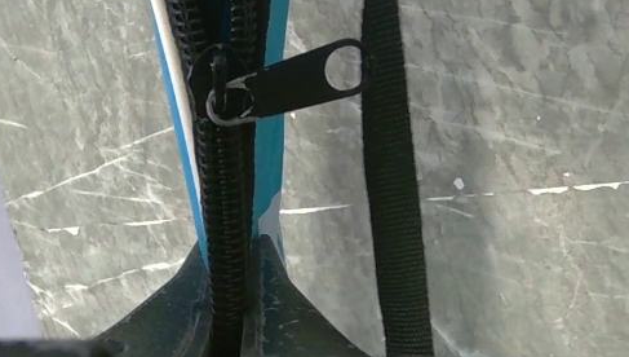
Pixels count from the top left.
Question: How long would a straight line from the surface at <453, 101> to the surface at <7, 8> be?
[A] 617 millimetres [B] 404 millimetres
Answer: B

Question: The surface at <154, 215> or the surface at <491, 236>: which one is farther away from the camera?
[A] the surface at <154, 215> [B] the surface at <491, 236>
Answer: A

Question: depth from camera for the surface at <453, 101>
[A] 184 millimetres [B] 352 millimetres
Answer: B

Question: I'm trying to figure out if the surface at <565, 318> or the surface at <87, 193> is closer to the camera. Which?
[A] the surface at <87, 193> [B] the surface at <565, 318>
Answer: B

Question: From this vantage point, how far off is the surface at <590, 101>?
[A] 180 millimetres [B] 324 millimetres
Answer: B

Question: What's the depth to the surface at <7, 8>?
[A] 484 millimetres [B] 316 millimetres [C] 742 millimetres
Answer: A

